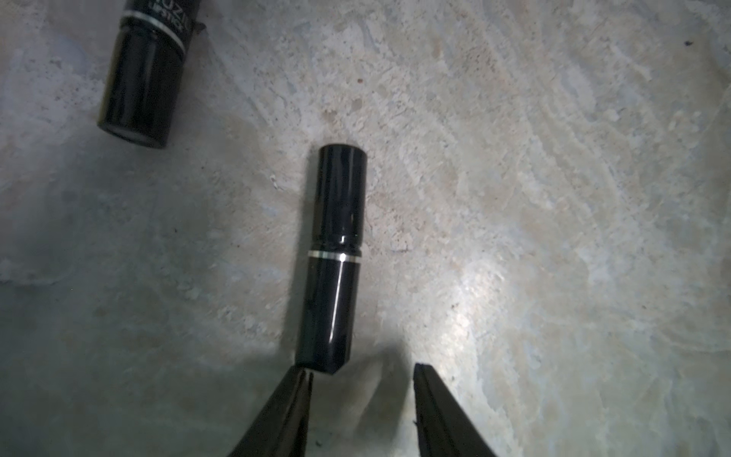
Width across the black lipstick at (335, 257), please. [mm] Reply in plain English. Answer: The physical width of the black lipstick at (335, 257) comes out to 19 mm.
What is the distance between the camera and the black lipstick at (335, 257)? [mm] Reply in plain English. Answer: The scene depth at the black lipstick at (335, 257) is 93 mm.
